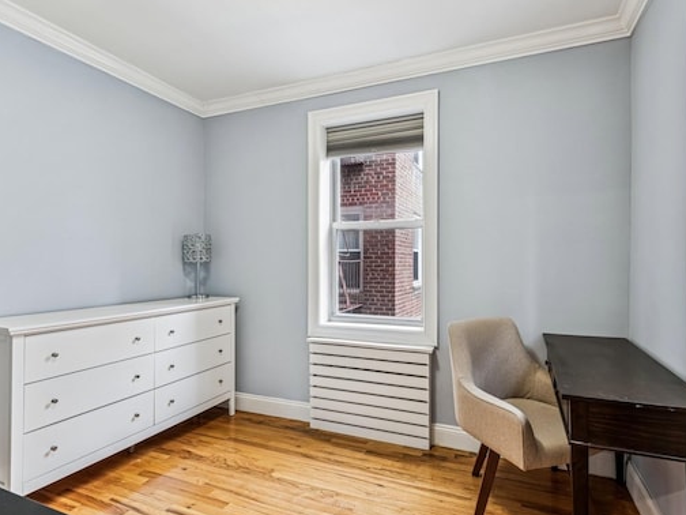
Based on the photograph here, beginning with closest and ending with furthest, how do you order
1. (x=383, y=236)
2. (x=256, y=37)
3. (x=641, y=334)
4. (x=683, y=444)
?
(x=683, y=444)
(x=641, y=334)
(x=256, y=37)
(x=383, y=236)

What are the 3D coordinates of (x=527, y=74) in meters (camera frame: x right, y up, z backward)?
(1.12, 1.11, -2.45)

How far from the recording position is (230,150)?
3.37 m

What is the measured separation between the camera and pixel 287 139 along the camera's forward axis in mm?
3148

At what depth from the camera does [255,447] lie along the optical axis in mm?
2591

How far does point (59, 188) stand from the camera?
2.41m

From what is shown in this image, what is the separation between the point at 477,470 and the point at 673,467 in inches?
38.1

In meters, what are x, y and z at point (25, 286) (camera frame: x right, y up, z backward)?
(-1.77, -0.16, -2.22)

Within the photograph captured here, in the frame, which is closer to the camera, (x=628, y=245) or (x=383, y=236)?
(x=628, y=245)

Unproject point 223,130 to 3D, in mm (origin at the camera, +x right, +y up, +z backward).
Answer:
(-1004, 1070, -3400)

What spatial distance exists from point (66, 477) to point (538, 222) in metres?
3.06

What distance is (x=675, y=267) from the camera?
5.17 ft

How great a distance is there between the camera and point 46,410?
192 cm

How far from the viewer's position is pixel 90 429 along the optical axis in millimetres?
2118

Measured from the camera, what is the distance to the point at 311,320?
9.83 ft

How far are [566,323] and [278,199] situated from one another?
218 centimetres

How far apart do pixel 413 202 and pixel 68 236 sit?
225cm

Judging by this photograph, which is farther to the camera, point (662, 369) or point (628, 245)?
point (628, 245)

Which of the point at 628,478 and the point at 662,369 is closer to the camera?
the point at 662,369

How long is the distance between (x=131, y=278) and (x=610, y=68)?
10.8 ft

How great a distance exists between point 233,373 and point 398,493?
164 centimetres

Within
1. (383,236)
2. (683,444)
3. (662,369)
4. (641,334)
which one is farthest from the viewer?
(383,236)

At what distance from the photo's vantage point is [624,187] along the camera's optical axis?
87.8 inches
